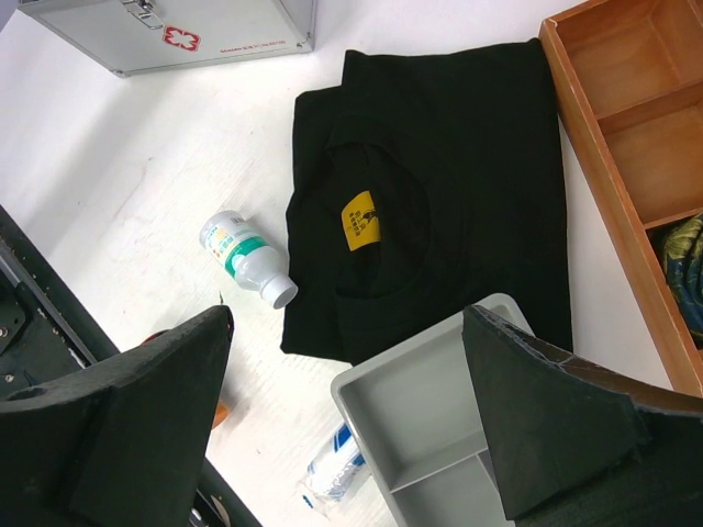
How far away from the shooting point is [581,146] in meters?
0.324

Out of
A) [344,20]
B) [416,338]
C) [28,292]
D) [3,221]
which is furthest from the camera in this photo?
[3,221]

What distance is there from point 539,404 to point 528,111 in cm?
30.2

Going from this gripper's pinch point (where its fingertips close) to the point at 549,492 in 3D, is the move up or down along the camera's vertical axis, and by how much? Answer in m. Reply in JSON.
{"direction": "down", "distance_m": 0.029}

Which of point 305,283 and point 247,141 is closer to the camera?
point 305,283

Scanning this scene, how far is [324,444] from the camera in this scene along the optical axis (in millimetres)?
373

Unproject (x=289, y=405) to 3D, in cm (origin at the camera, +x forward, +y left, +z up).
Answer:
(38.7, 5.6, -12.7)

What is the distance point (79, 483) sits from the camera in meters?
0.066

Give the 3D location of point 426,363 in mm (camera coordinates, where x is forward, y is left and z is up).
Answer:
(324, -57, -75)

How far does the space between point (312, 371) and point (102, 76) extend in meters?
0.441

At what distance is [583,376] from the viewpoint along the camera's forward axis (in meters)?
0.085

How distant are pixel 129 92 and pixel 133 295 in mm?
241

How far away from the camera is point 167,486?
3.80 inches

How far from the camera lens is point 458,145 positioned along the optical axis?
34.5 centimetres

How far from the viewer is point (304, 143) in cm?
39.9

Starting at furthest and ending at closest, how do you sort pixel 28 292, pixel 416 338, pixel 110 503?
pixel 28 292 > pixel 416 338 > pixel 110 503

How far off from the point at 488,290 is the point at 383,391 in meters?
0.110

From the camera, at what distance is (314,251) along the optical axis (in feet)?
1.257

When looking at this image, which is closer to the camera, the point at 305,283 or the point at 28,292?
the point at 305,283

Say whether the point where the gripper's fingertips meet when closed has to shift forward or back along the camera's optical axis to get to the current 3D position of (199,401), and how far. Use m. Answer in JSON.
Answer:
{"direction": "back", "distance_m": 0.033}

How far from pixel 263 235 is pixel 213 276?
0.067 metres

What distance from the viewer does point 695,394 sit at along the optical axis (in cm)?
26.9

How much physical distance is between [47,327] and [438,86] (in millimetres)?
490

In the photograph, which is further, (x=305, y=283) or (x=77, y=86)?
(x=77, y=86)

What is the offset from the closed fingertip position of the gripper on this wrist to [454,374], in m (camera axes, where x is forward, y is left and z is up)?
(0.175, -0.080, -0.067)

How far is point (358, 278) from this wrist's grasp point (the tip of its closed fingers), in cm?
20.9

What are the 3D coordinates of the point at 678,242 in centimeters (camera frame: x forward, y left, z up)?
(26.9, -20.7, 1.4)
